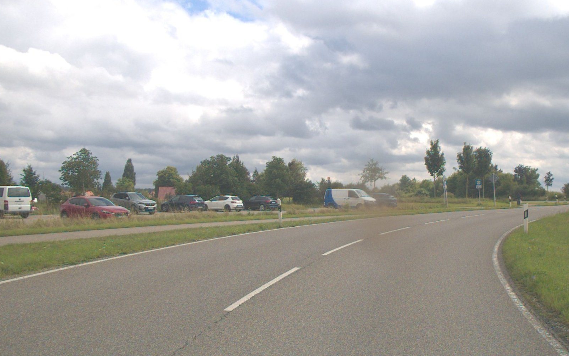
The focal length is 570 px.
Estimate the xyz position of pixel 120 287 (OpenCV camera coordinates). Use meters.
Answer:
(-2.37, 1.51, 8.37)

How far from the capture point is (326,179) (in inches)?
2847

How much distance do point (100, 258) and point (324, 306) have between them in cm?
586

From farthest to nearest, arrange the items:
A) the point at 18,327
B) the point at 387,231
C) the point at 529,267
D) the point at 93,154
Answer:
the point at 93,154
the point at 387,231
the point at 529,267
the point at 18,327

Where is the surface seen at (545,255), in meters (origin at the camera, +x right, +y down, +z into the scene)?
(5.57, 1.58, 11.91)

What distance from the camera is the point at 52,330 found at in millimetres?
5945

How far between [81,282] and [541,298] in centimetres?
696

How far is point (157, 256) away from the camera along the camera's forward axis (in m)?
12.0

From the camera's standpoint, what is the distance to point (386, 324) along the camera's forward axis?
641 cm

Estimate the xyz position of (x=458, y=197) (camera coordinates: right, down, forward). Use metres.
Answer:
(23.23, 2.40, 75.13)

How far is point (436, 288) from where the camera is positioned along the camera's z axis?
346 inches

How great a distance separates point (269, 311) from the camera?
7016 millimetres

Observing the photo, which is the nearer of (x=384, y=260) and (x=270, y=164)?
(x=384, y=260)

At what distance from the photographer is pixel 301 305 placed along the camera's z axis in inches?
290

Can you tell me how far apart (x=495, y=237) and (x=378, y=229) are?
13.7 ft

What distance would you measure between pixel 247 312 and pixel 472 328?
8.64 feet

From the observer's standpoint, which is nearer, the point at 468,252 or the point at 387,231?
the point at 468,252

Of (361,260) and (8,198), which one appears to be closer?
(361,260)

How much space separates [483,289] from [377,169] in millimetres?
64489

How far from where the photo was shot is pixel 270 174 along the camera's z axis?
200 feet

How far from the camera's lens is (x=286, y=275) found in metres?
9.91

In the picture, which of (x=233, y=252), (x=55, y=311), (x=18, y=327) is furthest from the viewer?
(x=233, y=252)

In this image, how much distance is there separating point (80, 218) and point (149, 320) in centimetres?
2065
